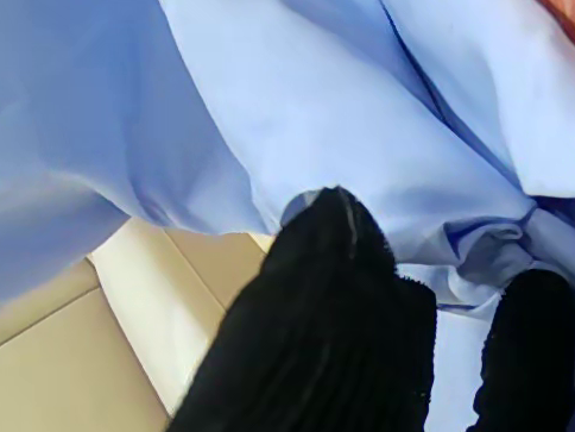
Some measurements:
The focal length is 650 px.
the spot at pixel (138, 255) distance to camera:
621 millimetres
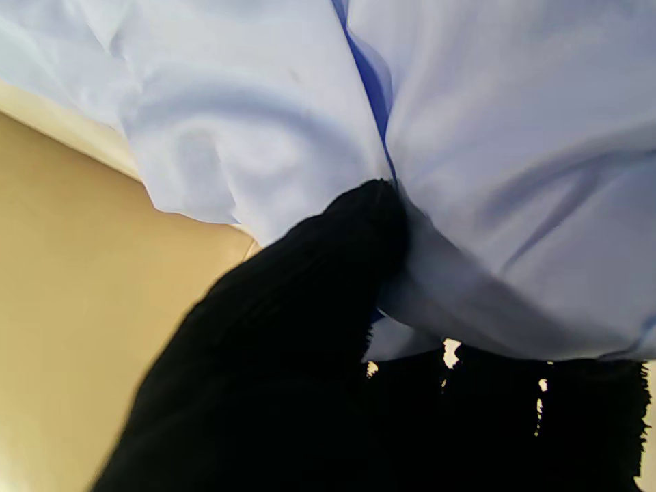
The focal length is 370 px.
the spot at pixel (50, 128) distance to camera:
367 millimetres
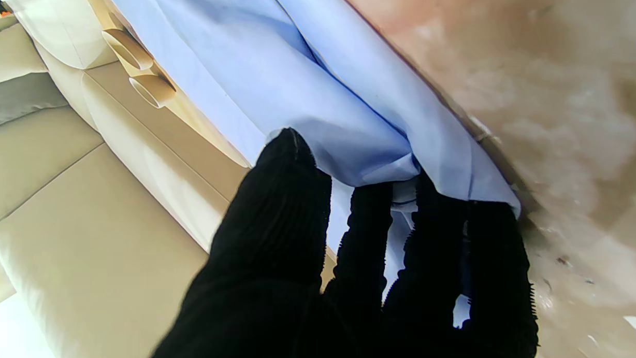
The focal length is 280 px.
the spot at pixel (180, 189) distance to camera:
509 millimetres
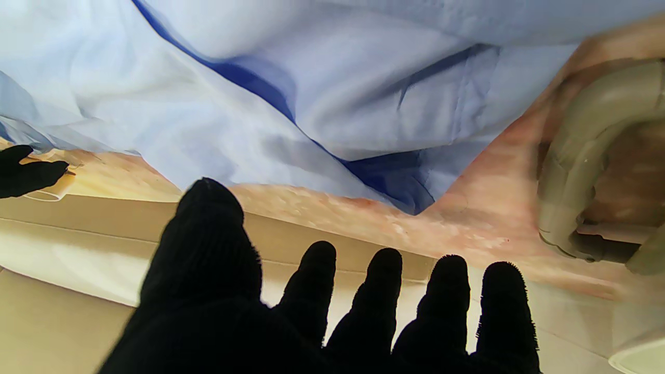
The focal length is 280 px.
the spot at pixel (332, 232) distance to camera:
321 millimetres
